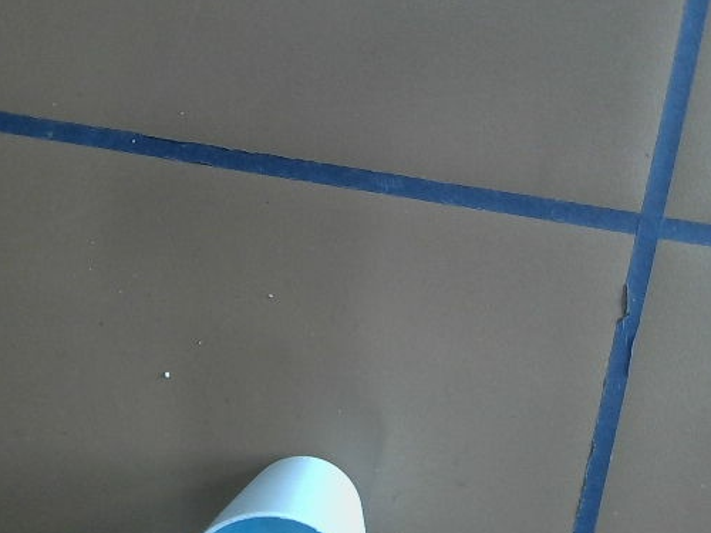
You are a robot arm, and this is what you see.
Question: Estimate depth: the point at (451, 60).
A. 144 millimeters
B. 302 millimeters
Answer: B.

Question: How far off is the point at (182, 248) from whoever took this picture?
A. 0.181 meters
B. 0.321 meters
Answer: B.

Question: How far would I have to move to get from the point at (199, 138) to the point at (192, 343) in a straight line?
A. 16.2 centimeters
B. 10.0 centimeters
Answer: B.

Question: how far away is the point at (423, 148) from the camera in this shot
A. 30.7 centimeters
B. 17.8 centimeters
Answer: A.

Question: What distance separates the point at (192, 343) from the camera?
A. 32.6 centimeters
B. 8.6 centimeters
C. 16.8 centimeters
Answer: A.

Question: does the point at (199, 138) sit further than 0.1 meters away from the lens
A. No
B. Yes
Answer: B.

